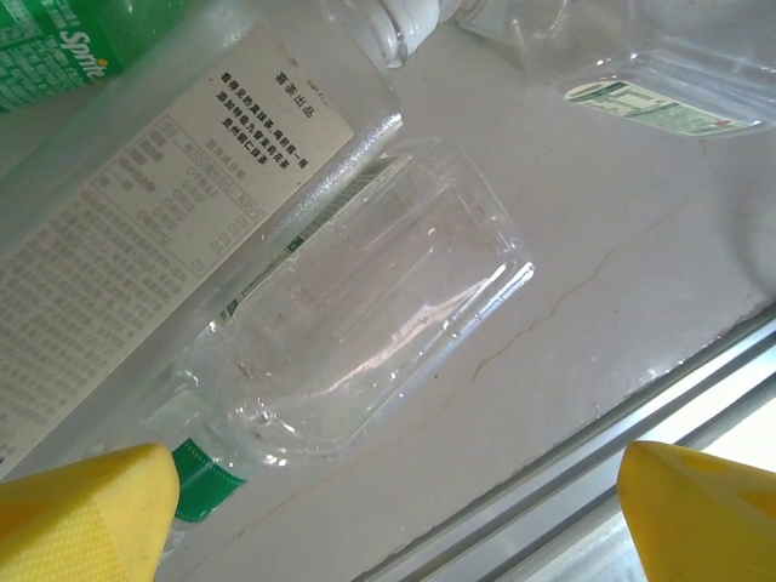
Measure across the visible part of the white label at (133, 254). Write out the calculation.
True size ≈ 3.2 cm
Opposite edges: (74, 193), (180, 302)
Size in the image = √((180 - 74)² + (302 - 193)²) = 152 px
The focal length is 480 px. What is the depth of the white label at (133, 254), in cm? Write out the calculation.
Distance from the camera = focal length × true size / size in the image = 480 × 3.2 / 152 = 10.1 cm
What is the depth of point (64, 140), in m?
0.110
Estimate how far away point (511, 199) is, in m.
0.209
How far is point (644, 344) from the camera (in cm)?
25.8
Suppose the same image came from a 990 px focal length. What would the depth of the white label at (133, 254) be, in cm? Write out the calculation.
Distance from the camera = focal length × true size / size in the image = 990 × 3.2 / 152 = 20.8 cm
